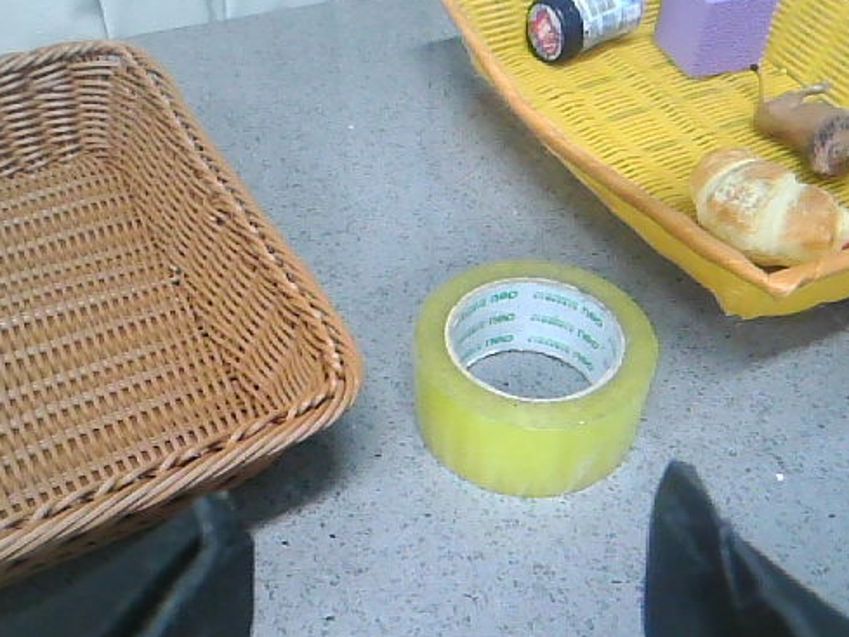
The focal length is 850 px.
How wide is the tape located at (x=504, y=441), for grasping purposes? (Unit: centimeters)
10.2 centimeters
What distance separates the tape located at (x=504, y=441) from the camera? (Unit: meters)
0.355 meters
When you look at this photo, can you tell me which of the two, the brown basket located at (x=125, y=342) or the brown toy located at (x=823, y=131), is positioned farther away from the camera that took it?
the brown toy
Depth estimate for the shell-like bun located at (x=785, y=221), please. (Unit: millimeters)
449 millimeters
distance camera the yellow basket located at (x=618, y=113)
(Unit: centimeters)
60.3 centimeters
